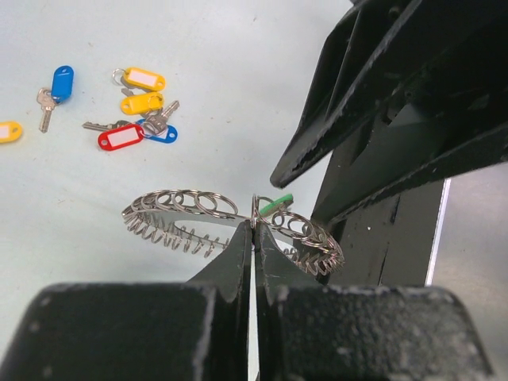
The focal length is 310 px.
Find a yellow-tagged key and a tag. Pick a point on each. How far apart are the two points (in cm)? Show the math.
Yellow-tagged key: at (141, 103), depth: about 35.3 cm
Tag: at (128, 135), depth: about 33.8 cm
Difference across the image: about 4.0 cm
Depth difference = 35.3 - 33.8 = 1.5 cm
Total distance = sqrt(difference across the image^2 + depth difference^2) = sqrt(4.0^2 + 1.5^2) = 4.3 cm
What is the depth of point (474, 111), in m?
0.106
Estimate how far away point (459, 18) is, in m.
0.085
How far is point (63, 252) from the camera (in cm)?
30.4
